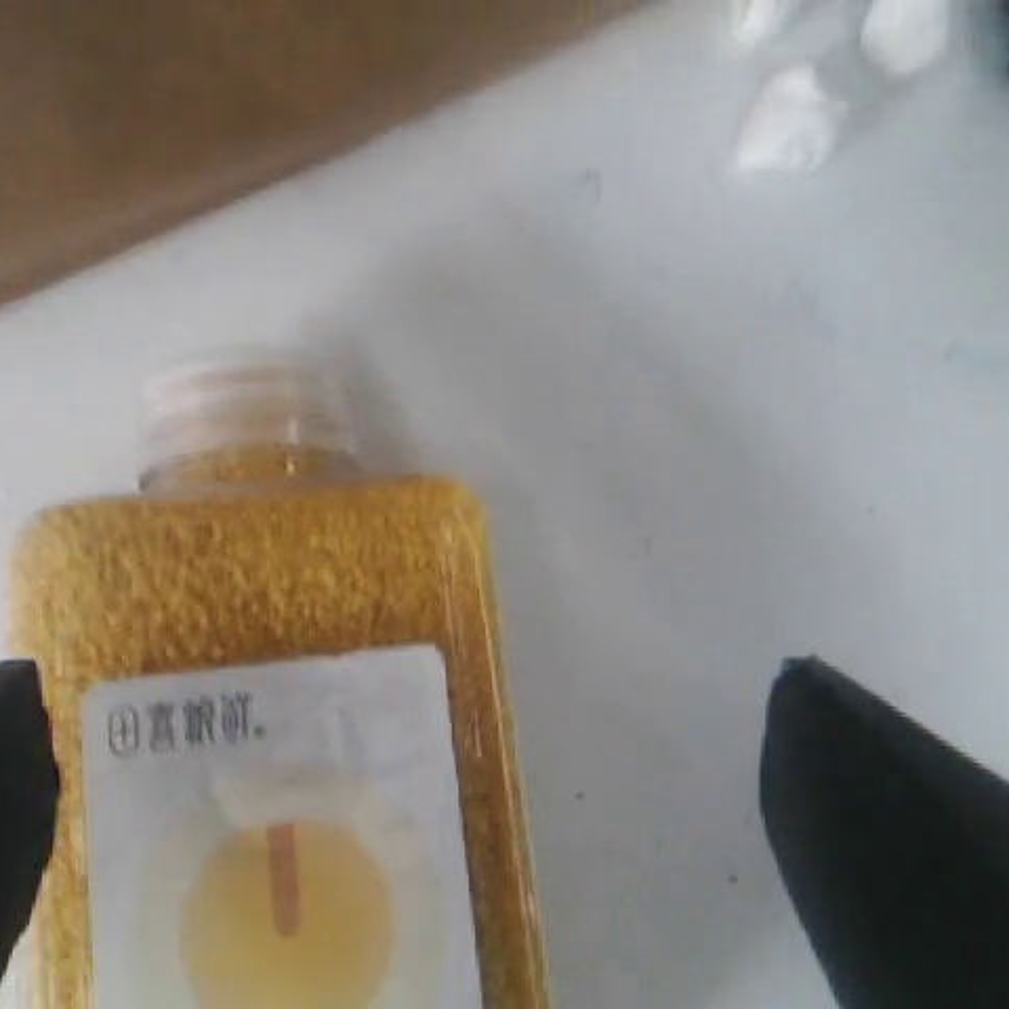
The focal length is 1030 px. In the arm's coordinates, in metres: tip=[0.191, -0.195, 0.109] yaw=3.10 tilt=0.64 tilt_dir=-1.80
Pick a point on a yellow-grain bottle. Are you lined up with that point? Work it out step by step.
Yellow-grain bottle: at (265, 610)
Going straight down, the gripper lands at: (369, 736)
Error right in the picture ≈ -0.017 m
Error up in the picture ≈ 0.019 m
Picture right, in the arm's axes = (cos(yaw), sin(yaw)) = (cos(3.10), sin(3.10)) = (-0.999, 0.042)
Picture up, in the arm's axes = (-sin(yaw), cos(yaw)) = (-0.042, -0.999)
Move = error right × picture right + error up × picture up = -0.017 × (-0.999, 0.042) + 0.019 × (-0.042, -0.999) = (0.016, -0.020) m
Target = tip + move = (0.191, -0.195) + (0.016, -0.020) = (0.207, -0.215) m
Distance to move = √(0.016² + (-0.020)²) = 0.026 m
Lined up (within 0.02 m)? 0.026 ≥ 0.02, so no
